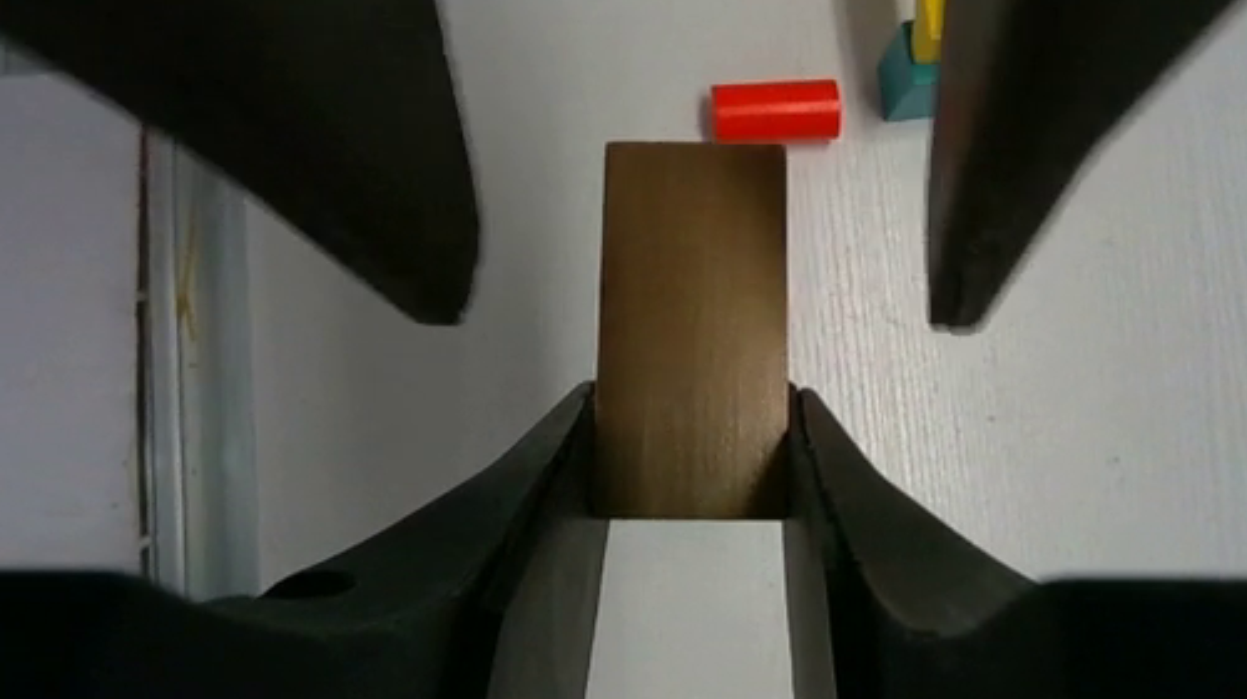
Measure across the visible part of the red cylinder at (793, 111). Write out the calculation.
Real span: about 5.0 cm
Edges: (712, 113), (839, 110)
Span in pixels = sqrt((839 - 712)^2 + (113 - 110)^2) = 127 px
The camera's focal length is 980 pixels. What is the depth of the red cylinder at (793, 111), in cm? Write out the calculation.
Depth = focal length * real span / span in pixels = 980 * 5.0 / 127 = 38.6 cm
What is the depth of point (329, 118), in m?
0.08
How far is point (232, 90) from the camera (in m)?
0.07
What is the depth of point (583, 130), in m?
0.40
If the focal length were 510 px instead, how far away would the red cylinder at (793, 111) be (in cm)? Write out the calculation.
Depth = focal length * real span / span in pixels = 510 * 5.0 / 127 = 20.1 cm
